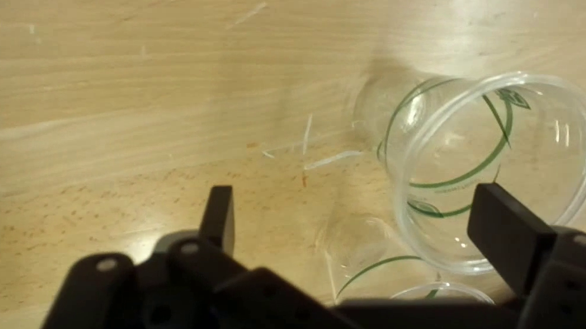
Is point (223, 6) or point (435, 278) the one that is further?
point (435, 278)

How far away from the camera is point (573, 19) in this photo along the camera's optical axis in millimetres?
288

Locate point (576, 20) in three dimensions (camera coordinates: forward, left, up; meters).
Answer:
(0.289, -0.184, 0.093)

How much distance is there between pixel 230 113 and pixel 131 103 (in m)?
0.060

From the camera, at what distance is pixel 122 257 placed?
0.346 ft

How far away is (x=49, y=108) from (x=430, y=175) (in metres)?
0.252

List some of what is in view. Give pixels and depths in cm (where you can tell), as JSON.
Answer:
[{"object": "larger-looking cup", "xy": [428, 126]}, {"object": "half-hidden cup", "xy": [369, 255], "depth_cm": 32.5}]

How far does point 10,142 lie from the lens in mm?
261

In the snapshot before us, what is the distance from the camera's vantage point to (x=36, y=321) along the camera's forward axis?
0.996 feet

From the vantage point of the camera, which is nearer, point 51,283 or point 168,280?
point 168,280

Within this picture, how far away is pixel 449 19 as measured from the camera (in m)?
0.275

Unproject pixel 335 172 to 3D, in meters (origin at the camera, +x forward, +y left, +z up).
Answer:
(0.297, -0.029, -0.006)

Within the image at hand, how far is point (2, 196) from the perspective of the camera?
0.889 ft

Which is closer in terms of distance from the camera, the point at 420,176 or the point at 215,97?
the point at 215,97

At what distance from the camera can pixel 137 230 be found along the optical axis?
29.1cm

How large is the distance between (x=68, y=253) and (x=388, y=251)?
22.8cm

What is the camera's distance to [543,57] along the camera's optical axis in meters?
0.294

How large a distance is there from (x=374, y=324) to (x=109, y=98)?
0.229m
